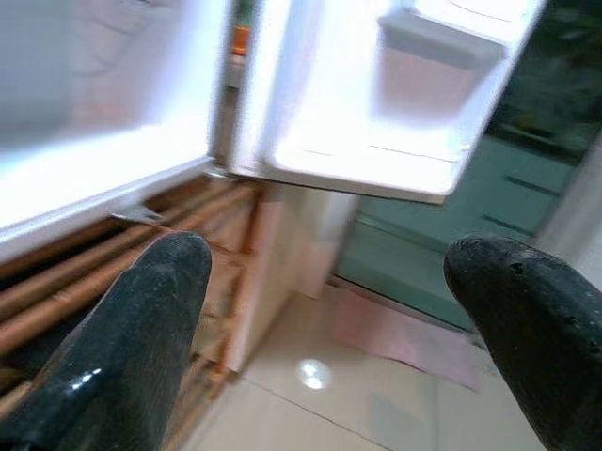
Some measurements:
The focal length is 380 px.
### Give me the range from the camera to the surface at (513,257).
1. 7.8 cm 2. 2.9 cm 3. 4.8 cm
1.

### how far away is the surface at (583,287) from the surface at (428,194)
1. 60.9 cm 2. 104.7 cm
1.

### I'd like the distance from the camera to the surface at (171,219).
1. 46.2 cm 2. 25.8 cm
1.

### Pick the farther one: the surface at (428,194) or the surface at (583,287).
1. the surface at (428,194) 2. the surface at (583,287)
1.

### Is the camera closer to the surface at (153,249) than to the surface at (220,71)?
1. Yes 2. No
1.

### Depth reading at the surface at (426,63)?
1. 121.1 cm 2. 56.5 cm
2.

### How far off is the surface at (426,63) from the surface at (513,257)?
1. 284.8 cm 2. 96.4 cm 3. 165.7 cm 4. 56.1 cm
4.

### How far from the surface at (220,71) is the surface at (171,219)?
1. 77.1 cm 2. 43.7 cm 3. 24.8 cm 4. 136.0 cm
3.

